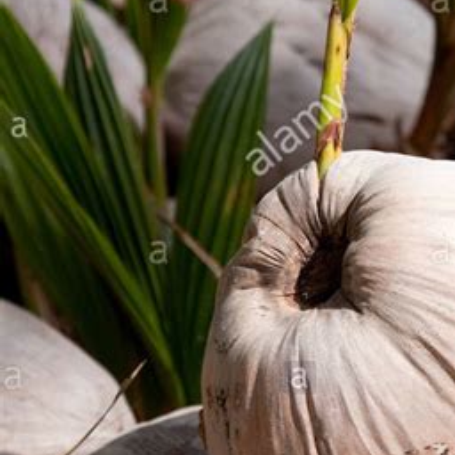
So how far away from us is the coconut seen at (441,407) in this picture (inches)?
42.9 in
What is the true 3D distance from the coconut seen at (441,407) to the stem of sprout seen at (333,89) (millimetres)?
149 mm
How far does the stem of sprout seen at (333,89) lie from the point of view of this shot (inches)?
44.9 in
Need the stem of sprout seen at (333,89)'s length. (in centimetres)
7.5 cm
